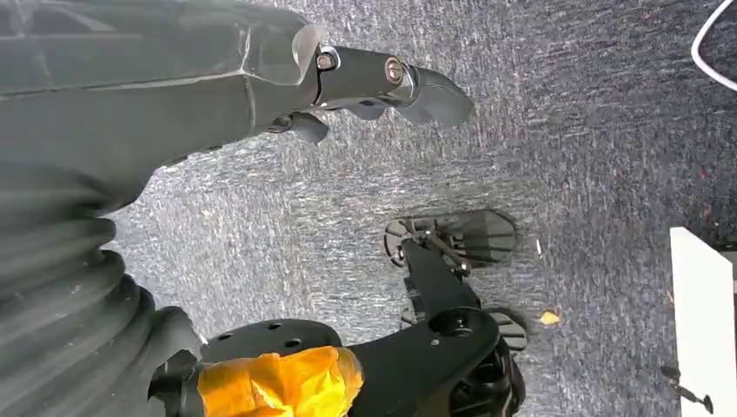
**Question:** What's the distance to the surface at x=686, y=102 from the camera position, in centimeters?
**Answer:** From the lens, the surface at x=686, y=102 is about 42.7cm away.

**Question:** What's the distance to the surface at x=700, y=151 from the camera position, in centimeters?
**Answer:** From the lens, the surface at x=700, y=151 is about 43.2cm away.

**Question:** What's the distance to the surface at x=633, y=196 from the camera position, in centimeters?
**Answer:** From the lens, the surface at x=633, y=196 is about 47.0cm away.

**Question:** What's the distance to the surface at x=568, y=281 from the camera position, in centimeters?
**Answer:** From the lens, the surface at x=568, y=281 is about 52.4cm away.

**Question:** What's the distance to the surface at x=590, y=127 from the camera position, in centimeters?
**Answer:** From the lens, the surface at x=590, y=127 is about 47.0cm away.

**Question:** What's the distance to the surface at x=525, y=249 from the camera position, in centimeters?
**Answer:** From the lens, the surface at x=525, y=249 is about 53.8cm away.

